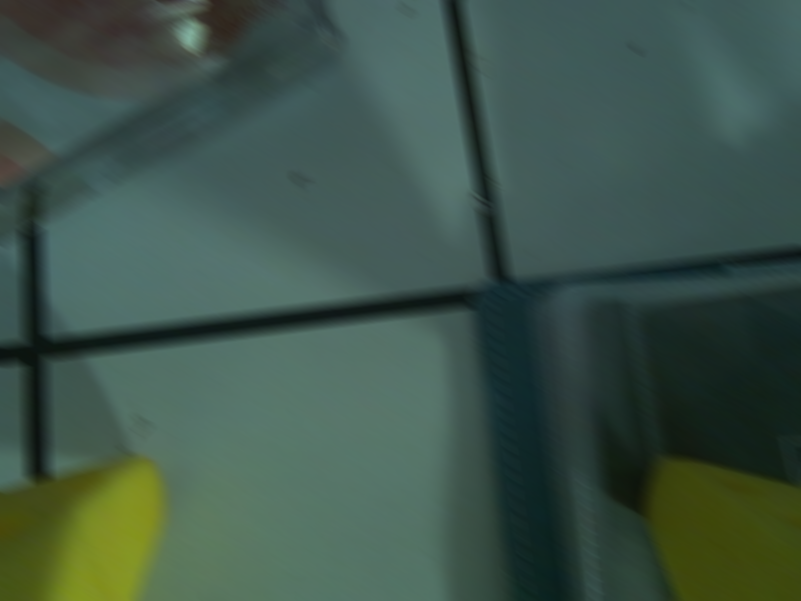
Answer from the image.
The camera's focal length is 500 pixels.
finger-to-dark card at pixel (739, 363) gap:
7.0 cm.
